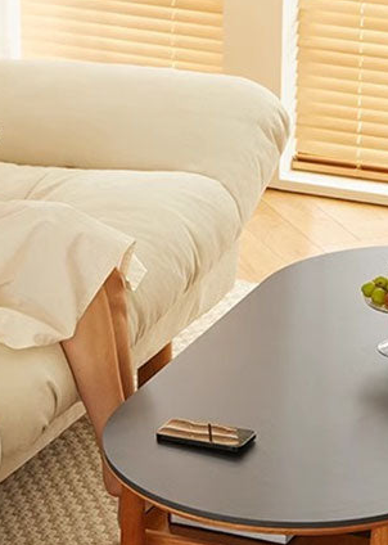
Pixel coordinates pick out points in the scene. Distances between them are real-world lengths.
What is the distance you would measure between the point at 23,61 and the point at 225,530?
5.44 ft

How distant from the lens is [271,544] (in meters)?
2.47

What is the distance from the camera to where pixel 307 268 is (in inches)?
126

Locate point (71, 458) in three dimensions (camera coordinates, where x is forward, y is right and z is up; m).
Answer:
(3.33, -0.25, -0.37)

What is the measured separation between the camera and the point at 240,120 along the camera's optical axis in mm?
3667

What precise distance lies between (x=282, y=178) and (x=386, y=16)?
1.83 feet

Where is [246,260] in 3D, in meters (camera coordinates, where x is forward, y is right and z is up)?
(4.38, 0.14, 0.03)

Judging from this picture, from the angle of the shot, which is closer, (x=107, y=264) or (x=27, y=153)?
(x=107, y=264)

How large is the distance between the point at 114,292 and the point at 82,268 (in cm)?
10

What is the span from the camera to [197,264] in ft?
11.0

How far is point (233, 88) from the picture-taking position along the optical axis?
374 cm

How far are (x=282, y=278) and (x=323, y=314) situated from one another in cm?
19

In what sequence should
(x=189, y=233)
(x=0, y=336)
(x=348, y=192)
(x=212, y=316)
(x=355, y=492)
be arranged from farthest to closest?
1. (x=348, y=192)
2. (x=212, y=316)
3. (x=189, y=233)
4. (x=0, y=336)
5. (x=355, y=492)

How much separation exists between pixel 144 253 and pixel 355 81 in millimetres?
1700

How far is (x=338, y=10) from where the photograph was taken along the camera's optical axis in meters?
4.68

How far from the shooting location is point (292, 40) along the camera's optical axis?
4.76 m

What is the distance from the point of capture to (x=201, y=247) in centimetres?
335

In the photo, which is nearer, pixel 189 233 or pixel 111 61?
pixel 189 233

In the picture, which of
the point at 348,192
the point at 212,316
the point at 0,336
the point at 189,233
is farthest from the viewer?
the point at 348,192

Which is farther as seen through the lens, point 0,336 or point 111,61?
point 111,61

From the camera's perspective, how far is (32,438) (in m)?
2.82

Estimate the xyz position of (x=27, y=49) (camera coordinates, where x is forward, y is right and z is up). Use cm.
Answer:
(514, -51, 68)

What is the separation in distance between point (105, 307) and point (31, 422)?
26 centimetres
